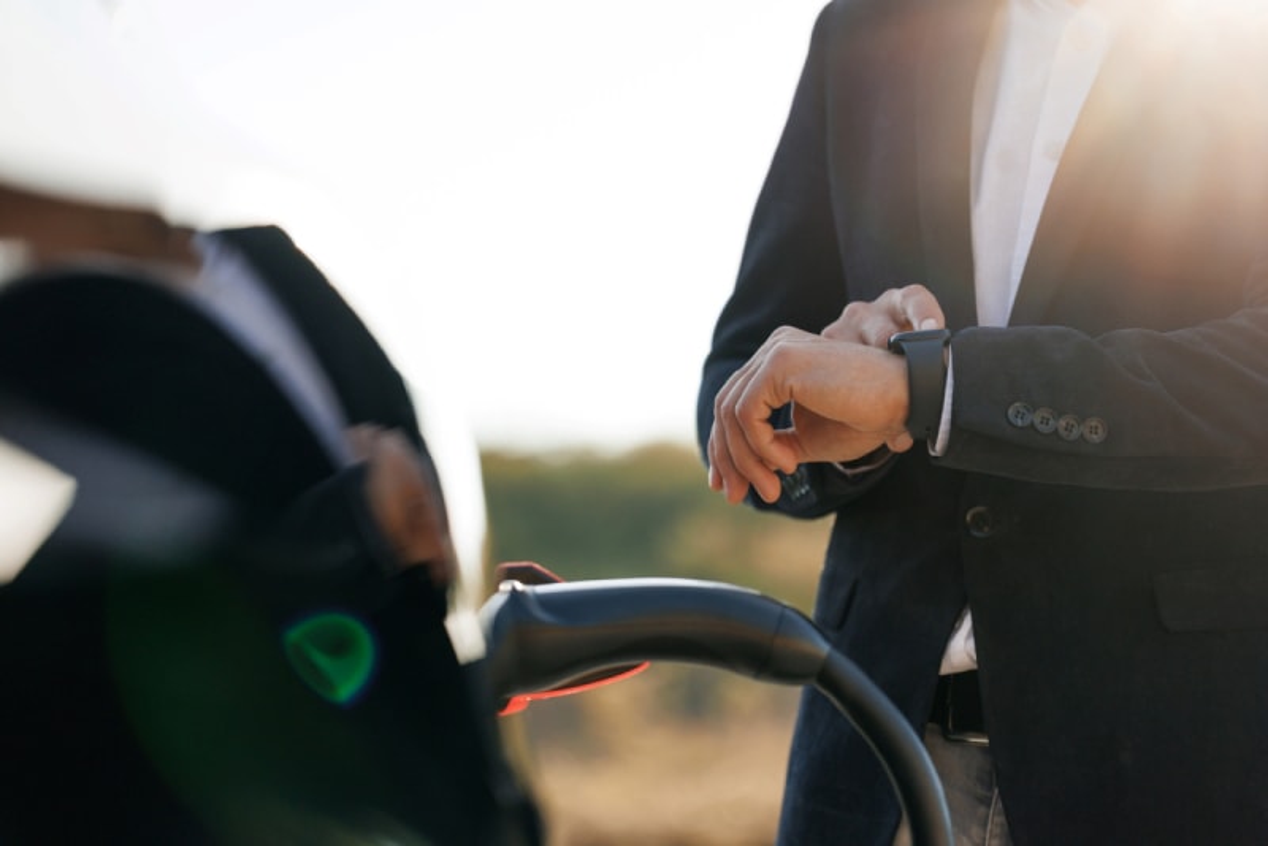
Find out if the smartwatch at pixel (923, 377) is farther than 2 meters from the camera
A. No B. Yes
A

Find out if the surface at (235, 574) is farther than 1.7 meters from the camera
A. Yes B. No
B

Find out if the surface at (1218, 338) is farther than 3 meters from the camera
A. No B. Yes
A

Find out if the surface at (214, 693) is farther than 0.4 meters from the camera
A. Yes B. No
A

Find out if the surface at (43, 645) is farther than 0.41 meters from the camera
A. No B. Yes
B

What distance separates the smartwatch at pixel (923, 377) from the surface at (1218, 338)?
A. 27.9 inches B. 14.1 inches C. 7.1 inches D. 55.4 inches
C

